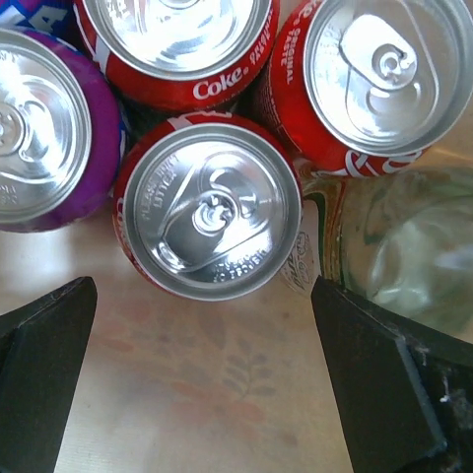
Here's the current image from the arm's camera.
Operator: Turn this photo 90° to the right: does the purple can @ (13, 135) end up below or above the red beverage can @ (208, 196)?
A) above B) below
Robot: A)
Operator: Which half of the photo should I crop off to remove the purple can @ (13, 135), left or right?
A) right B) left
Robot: B)
